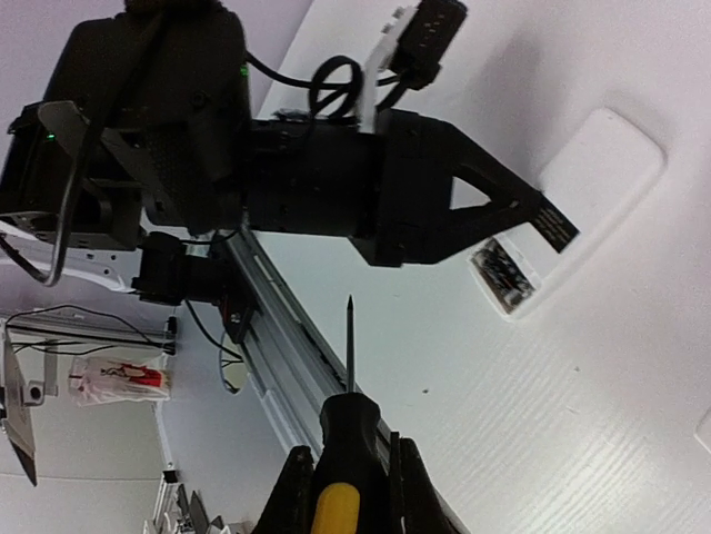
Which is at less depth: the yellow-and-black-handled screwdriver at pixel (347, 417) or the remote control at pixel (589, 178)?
The yellow-and-black-handled screwdriver is nearer.

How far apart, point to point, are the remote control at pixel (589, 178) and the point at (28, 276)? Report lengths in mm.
My estimate is 796 mm.

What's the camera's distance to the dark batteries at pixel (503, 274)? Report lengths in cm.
Maybe 21.2 cm.

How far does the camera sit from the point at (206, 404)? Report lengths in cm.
Somewhere near 55.2 cm.

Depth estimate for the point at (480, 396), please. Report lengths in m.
Maybe 0.225 m.

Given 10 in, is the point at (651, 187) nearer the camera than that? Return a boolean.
True

